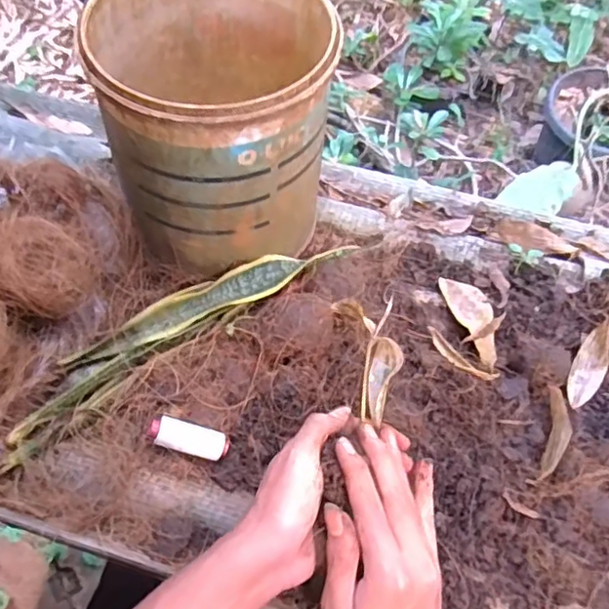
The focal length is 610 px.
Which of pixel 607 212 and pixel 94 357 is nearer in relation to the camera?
pixel 94 357

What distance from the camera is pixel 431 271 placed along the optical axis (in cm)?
57.4

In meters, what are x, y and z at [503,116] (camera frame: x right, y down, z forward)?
(0.646, -0.608, 2.052)

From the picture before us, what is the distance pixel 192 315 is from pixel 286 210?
113 mm

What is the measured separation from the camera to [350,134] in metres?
1.84

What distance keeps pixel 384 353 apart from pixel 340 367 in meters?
0.06

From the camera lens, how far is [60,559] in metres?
1.04

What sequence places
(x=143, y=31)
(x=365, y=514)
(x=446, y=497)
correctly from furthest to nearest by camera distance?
1. (x=143, y=31)
2. (x=446, y=497)
3. (x=365, y=514)

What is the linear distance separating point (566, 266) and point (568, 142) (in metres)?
1.44

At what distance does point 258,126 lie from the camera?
0.41 metres

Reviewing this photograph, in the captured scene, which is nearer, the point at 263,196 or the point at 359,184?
the point at 263,196

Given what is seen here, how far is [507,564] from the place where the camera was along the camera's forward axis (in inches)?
16.81

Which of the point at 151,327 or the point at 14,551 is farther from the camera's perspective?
the point at 14,551

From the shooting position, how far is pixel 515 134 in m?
2.11

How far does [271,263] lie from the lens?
1.729 feet

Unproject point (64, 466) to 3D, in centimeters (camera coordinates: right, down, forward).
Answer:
(-17.8, 12.1, 44.1)

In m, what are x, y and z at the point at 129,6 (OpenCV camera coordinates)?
(-0.136, -0.230, 0.486)

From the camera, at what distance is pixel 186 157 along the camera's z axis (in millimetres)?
420

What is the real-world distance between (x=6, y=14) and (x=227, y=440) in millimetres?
2460

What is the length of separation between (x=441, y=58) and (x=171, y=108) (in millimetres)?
1658

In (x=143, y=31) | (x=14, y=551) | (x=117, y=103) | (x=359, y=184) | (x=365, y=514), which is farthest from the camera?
(x=14, y=551)

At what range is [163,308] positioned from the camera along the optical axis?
48.6 centimetres

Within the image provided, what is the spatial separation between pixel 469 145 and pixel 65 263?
5.923ft
